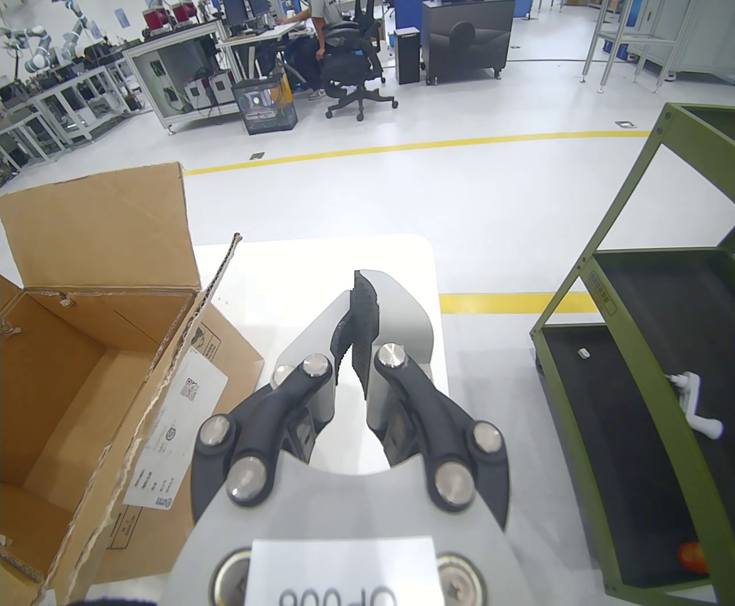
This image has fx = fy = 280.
camera range to the olive-green metal cart located at (633,403): 0.7 m
far object the spot at (456,426) vs the spot at (296,78): The spot at (296,78)
d(the spot at (626,299), the olive-green metal cart located at (633,403)): 0.4 m
depth diff the spot at (262,124) - the spot at (626,299): 2.0 m
deeper object, the spot at (93,102) vs the spot at (223,122): The spot at (93,102)
camera-to-spot at (398,37) distance: 2.6 m
